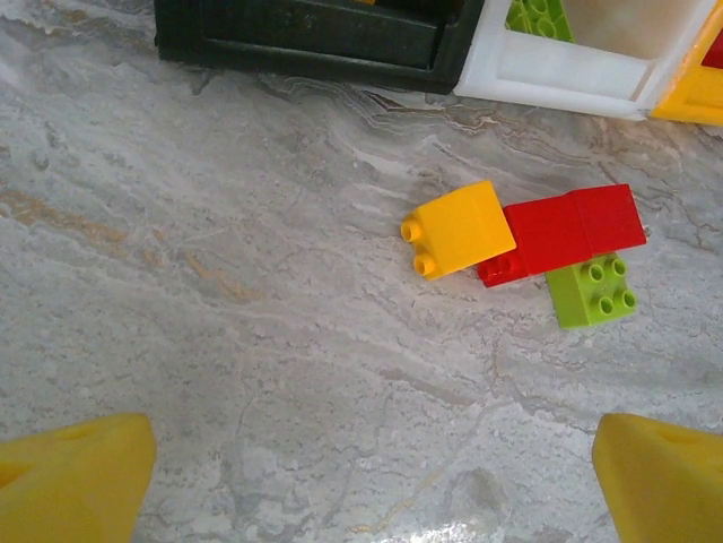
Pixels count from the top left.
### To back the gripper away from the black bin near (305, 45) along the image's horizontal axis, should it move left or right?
right

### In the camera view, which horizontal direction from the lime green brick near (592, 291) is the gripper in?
left

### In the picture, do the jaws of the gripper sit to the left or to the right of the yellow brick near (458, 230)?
left

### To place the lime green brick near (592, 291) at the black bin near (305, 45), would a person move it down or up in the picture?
up

